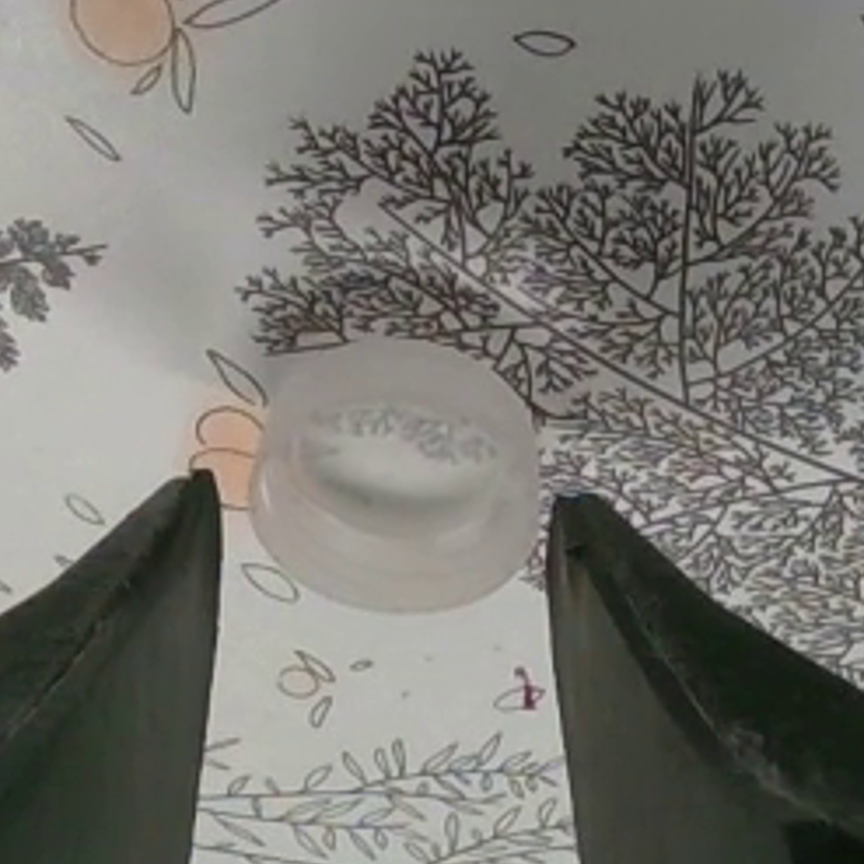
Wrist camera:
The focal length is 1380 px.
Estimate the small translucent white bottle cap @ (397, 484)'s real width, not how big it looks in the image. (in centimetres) 3.3
